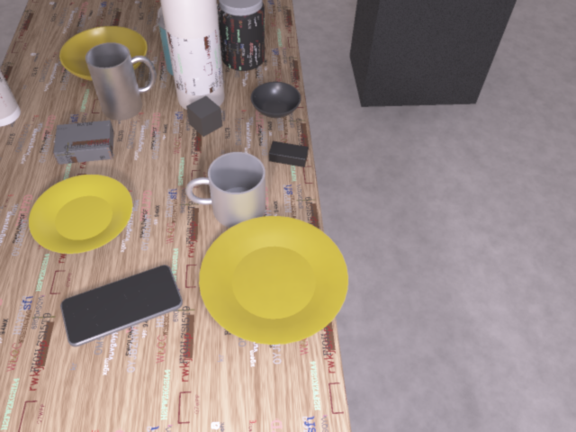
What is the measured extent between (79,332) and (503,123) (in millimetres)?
2118

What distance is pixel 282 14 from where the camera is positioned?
1.18m

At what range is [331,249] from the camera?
78.0cm

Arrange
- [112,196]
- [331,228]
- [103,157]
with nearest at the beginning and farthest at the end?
[112,196], [103,157], [331,228]

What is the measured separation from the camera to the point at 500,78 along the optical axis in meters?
2.53

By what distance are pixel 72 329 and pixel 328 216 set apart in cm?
137.2

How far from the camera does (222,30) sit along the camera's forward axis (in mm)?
997

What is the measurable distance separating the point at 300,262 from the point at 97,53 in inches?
20.11

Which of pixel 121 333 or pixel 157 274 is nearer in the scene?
pixel 121 333

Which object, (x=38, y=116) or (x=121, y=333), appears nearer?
(x=121, y=333)

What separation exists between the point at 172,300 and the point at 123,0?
0.79 meters

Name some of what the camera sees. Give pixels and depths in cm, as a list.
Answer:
- box (84, 142): 88.7 cm
- plate (80, 213): 82.5 cm
- bowl (275, 99): 100.2 cm

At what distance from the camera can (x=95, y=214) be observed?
825 mm

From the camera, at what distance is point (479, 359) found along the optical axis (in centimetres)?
166.5

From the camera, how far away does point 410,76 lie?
7.411ft

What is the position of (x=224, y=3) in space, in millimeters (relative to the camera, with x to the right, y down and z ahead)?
(-115, -384, 958)

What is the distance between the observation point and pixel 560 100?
96.19 inches

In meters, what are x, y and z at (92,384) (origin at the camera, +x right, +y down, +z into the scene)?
(-0.246, 0.212, 0.667)
